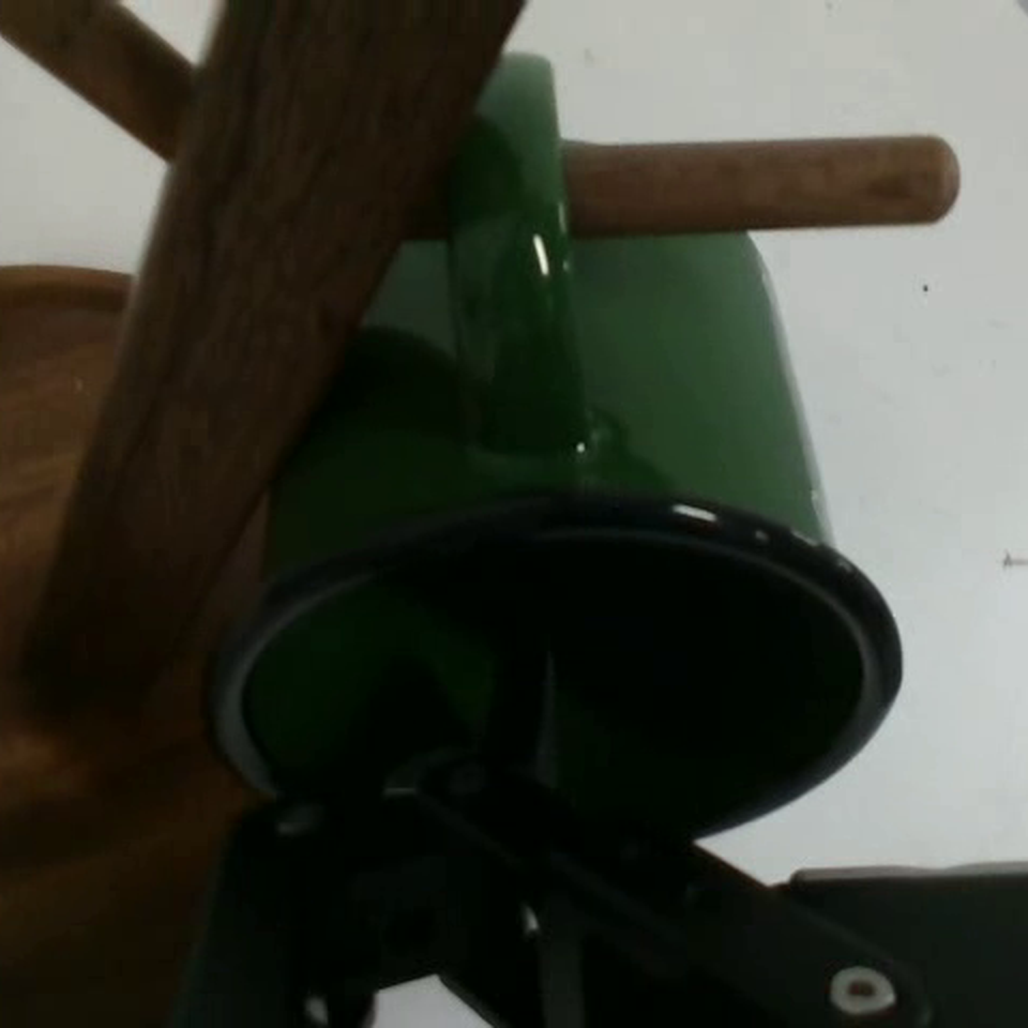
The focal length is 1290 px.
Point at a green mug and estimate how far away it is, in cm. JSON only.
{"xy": [555, 405], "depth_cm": 14.8}
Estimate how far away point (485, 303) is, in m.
0.14
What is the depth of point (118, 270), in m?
0.28
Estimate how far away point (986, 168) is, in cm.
46.6
